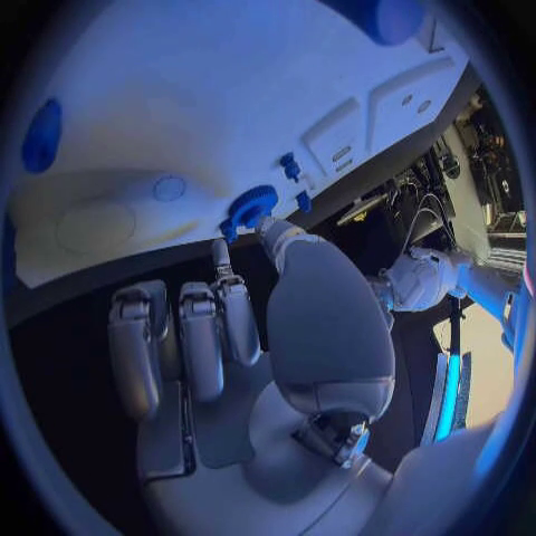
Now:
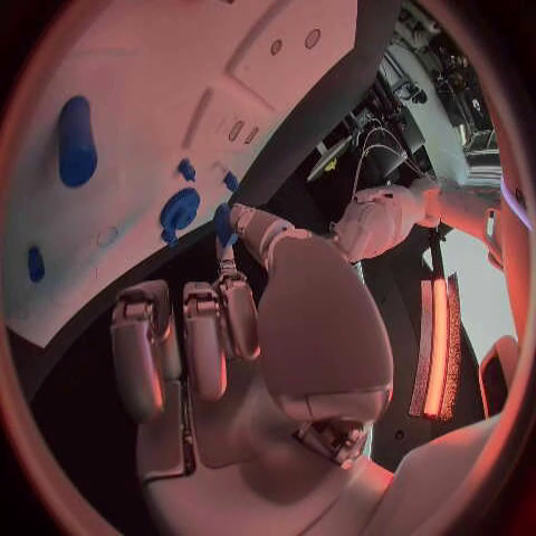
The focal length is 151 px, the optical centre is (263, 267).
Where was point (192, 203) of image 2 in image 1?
[269, 205]
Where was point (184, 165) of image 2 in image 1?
[289, 161]
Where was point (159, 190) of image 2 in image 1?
[253, 170]
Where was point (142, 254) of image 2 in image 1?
[192, 236]
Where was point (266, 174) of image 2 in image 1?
[320, 207]
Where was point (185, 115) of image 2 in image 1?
[326, 108]
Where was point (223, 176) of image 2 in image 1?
[300, 192]
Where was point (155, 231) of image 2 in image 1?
[218, 217]
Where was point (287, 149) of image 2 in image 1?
[347, 190]
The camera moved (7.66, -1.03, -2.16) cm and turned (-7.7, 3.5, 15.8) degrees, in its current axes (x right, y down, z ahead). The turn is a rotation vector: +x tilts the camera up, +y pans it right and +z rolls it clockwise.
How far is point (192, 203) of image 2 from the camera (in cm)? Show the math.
Match in image 1: (269, 205)
Lens distortion: too large to triangulate
Depth by eye ≈ 18.6 cm
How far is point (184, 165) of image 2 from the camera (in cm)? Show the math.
Match in image 1: (289, 161)
Lens distortion: too large to triangulate
Depth by eye ≈ 13.3 cm
